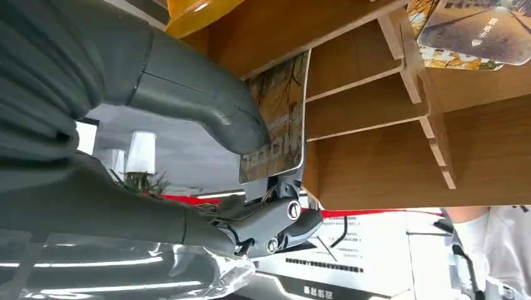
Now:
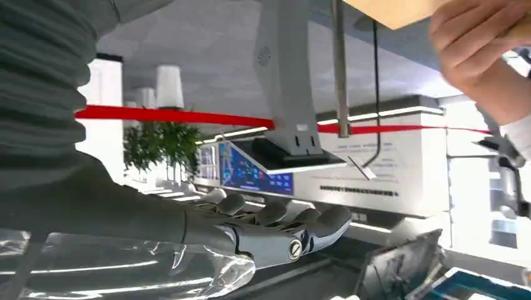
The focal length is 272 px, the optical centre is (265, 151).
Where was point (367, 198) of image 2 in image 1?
[333, 273]
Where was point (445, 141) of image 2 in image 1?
[404, 218]
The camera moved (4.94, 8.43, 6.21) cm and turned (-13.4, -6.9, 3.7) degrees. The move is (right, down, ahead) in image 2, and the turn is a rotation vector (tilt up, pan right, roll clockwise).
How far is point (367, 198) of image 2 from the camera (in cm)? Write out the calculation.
In image 1: (333, 273)
Lens distortion: small
Corrected for the turn = (333, 273) rotated by (13.4, 6.9, -3.7) degrees = (368, 200)
Shift in y = 200 − 198 = 2 px, too small to triangulate
Estimated depth ≈ 549.3 cm
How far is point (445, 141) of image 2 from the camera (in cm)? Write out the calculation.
In image 1: (404, 218)
Lens distortion: small
Corrected for the turn = (404, 218) rotated by (13.4, 6.9, -3.7) degrees = (446, 145)
Shift in y = 145 − 141 = 4 px, too small to triangulate
Estimated depth ≈ 501.1 cm
